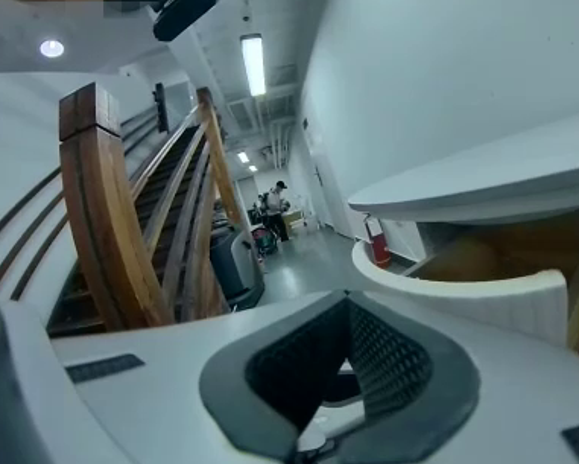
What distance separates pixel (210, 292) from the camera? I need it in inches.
64.3 inches, roughly.
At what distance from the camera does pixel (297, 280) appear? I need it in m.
It's about 2.543 metres away.
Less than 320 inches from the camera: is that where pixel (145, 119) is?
yes
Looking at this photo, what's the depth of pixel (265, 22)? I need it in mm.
The camera is 1838 millimetres from pixel (265, 22).
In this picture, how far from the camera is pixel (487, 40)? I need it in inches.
Depth: 14.7 inches.
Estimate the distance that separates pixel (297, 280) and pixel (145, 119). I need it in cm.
About 410.9 centimetres apart.
